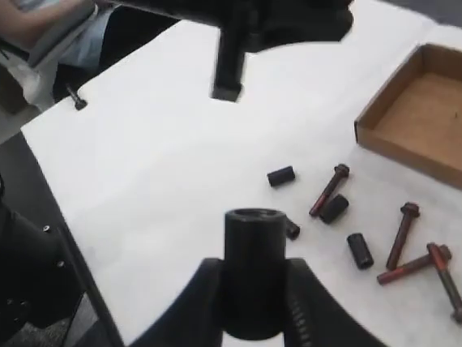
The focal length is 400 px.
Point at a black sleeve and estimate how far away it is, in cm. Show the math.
Location: (254, 244)
Endpoints: (251, 340), (254, 208)
Apparent size = sqrt((254 - 251)^2 + (340 - 208)^2) = 132 px
True size: about 3.6 cm
Depth = focal length * true size / apparent size = 400 * 3.6 / 132 = 10.9 cm
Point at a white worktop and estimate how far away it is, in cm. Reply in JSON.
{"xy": [157, 162], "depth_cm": 58.8}
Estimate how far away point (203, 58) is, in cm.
70.6
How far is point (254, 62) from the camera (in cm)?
66.5
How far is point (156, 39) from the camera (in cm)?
78.1
